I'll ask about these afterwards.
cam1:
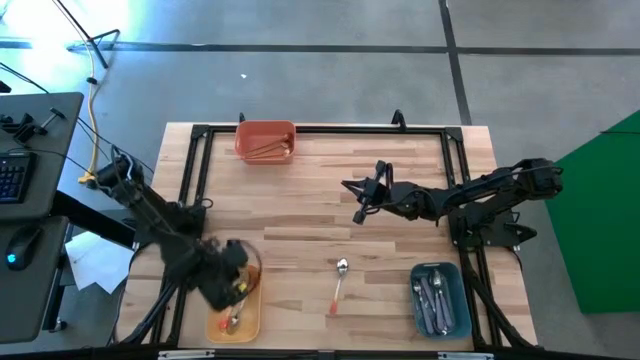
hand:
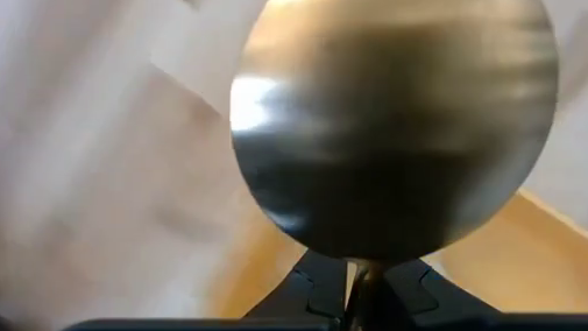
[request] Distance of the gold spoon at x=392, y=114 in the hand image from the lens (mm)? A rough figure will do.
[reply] 59
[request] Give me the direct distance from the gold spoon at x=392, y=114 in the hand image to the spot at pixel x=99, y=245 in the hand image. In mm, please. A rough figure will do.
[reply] 209
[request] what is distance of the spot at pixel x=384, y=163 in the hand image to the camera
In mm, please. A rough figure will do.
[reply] 60
